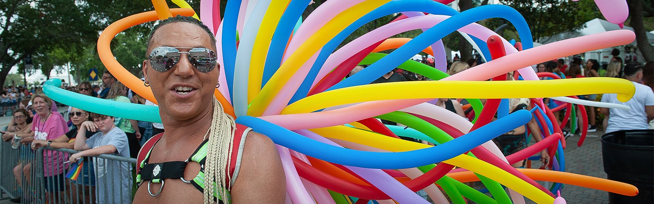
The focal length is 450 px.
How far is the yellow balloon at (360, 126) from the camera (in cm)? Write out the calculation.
Opposite edges: (351, 122), (371, 131)
Actual span ≈ 11.6 cm
Apparent span = √((371 − 351)² + (131 − 122)²) = 22 px
Distance from the camera = focal length × actual span / apparent span = 450 × 11.6 / 22 = 237.3 cm
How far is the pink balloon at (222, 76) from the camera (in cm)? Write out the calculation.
Opposite edges: (220, 23), (229, 103)
Actual span ≈ 34.6 cm
Apparent span = √((229 − 220)² + (103 − 23)²) = 81 px
Distance from the camera = focal length × actual span / apparent span = 450 × 34.6 / 81 = 192.2 cm
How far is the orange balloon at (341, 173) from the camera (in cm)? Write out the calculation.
Opposite edges: (306, 156), (365, 185)
Actual span ≈ 28.1 cm
Apparent span = √((365 − 306)² + (185 − 156)²) = 66 px
Distance from the camera = focal length × actual span / apparent span = 450 × 28.1 / 66 = 191.6 cm
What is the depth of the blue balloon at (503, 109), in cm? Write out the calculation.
Opposite edges: (503, 98), (499, 118)
Actual span ≈ 10.1 cm
Apparent span = √((503 − 499)² + (118 − 98)²) = 20 px
Distance from the camera = focal length × actual span / apparent span = 450 × 10.1 / 20 = 227.2 cm
